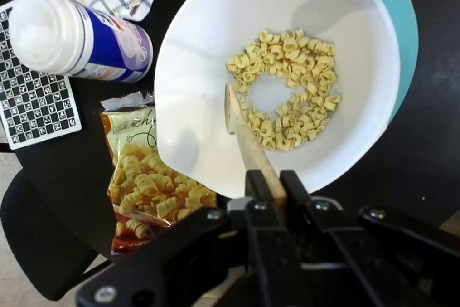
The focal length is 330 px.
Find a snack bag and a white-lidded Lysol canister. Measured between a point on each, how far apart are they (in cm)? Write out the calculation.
Snack bag: at (156, 196), depth ~ 59.6 cm
White-lidded Lysol canister: at (72, 41), depth ~ 44.1 cm
Gap in the image plane ~ 23.6 cm
Depth gap = 59.6 - 44.1 = 15.5 cm
Total distance = sqrt(gap in the image plane**2 + depth gap**2) = sqrt(23.6**2 + 15.5**2) = 28.2 cm
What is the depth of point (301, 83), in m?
0.513
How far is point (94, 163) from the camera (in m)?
0.708
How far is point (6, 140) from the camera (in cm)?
188.1
